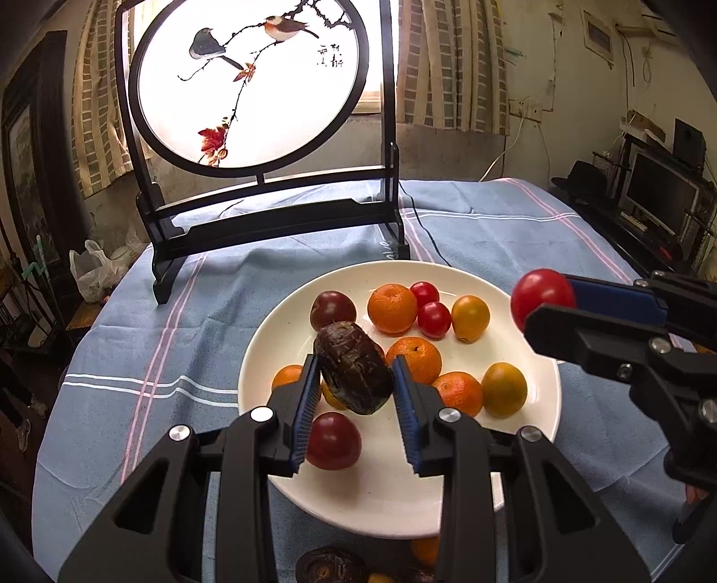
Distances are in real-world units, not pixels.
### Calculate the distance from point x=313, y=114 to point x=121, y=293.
0.38 m

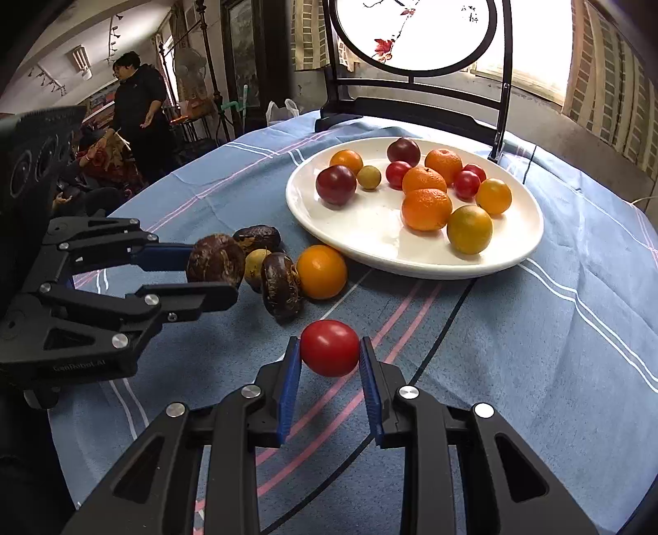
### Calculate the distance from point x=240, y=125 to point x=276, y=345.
1.89 m

